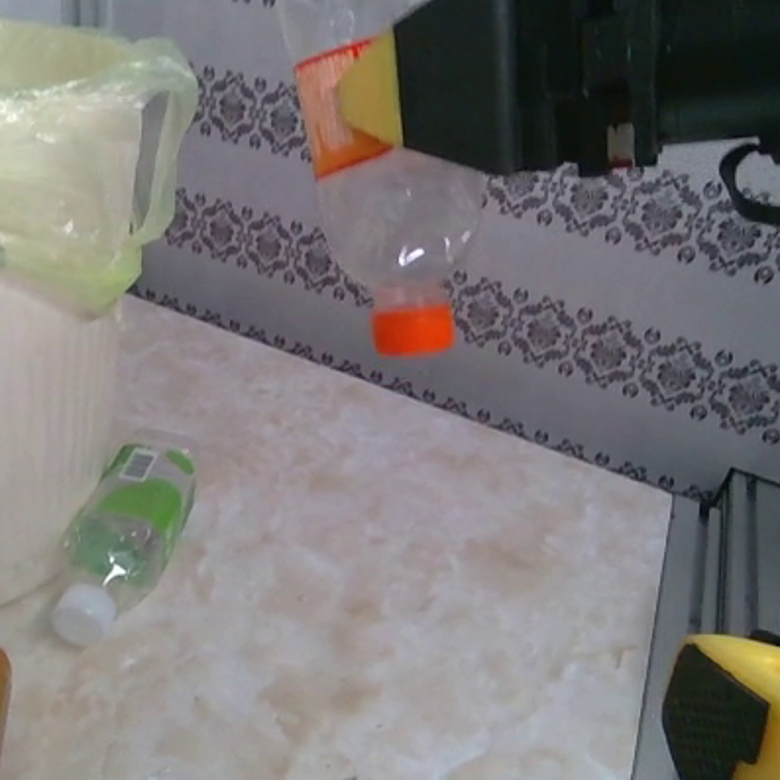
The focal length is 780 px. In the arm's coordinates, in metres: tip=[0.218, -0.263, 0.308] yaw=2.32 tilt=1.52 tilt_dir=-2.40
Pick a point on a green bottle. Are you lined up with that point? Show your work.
Green bottle: pixel (134, 519)
Spot straight below the gripper: below the picture
Error right in the picture ≈ -0.059 m
Error up in the picture ≈ 0.302 m
Picture right, in the arm's axes = (cos(yaw), sin(yaw)) = (cos(2.32), sin(2.32)) = (-0.681, 0.732)
Picture up, in the arm's axes = (-sin(yaw), cos(yaw)) = (-0.732, -0.681)
Move = error right × picture right + error up × picture up = -0.059 × (-0.681, 0.732) + 0.302 × (-0.732, -0.681) = (-0.181, -0.249) m
Goal = tip + move = (0.218, -0.263) + (-0.181, -0.249) = (0.037, -0.512) m
Length of the move = √((-0.181)² + (-0.249)²) = 0.308 m
Lined up (within 0.02 m)? 0.308 ≥ 0.02, so no
